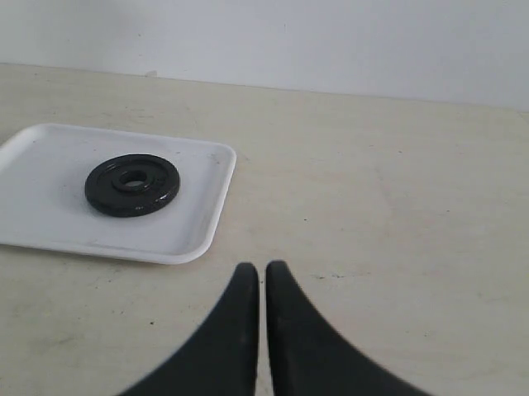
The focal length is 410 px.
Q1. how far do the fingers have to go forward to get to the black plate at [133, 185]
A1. Roughly 299 mm.

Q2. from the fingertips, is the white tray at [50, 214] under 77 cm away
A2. Yes.

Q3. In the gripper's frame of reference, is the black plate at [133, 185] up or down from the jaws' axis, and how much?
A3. Shift 79 mm down.

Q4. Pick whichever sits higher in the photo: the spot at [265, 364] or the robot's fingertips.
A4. The robot's fingertips are higher in the photo.

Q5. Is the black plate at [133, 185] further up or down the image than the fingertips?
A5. In the image, the black plate at [133, 185] appears further up.

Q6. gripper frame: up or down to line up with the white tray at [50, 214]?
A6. Go down.

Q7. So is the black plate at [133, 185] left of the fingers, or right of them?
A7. Hmm, left.

